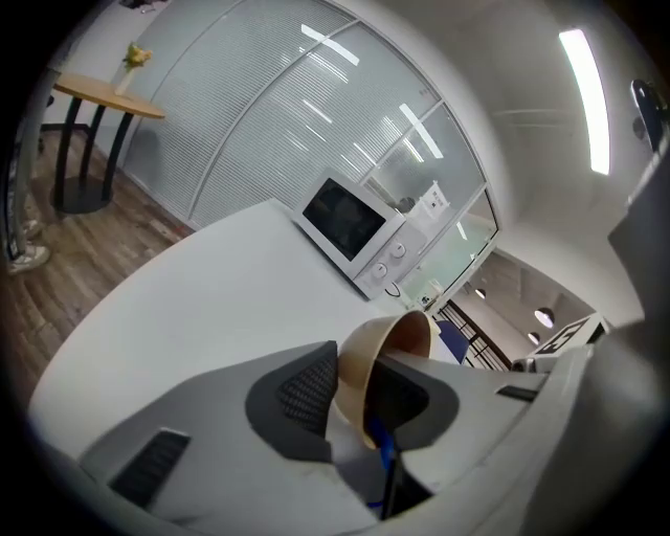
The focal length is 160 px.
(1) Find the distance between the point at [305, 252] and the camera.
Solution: approximately 44 cm
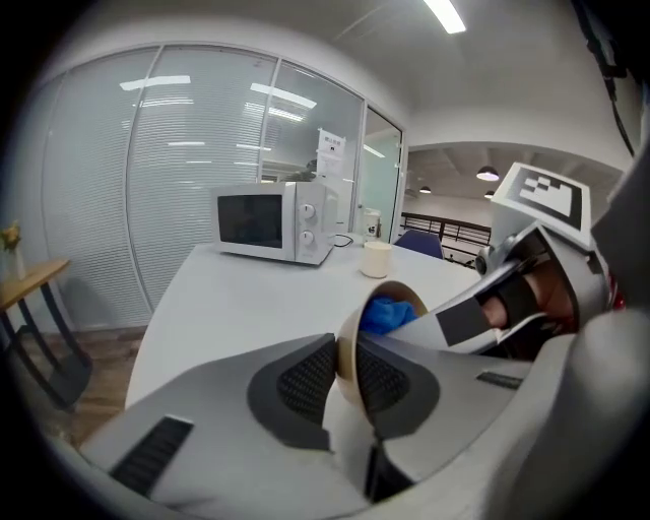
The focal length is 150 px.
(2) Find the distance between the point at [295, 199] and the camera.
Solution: approximately 41 cm
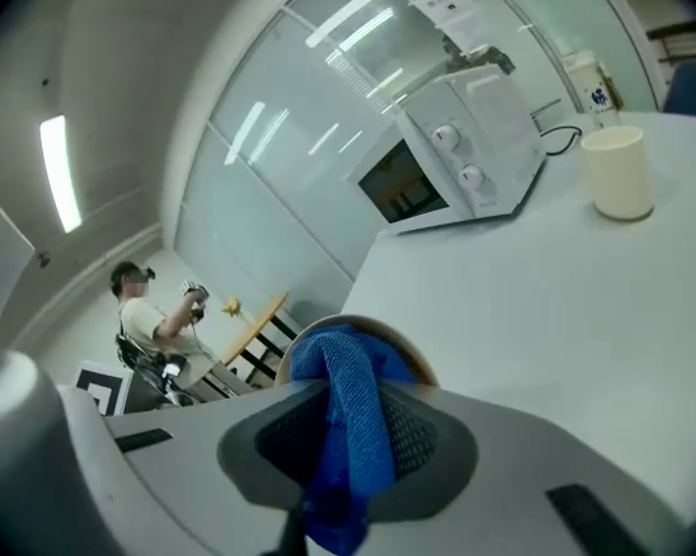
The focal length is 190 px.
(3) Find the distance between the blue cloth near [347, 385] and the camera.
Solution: approximately 8 cm
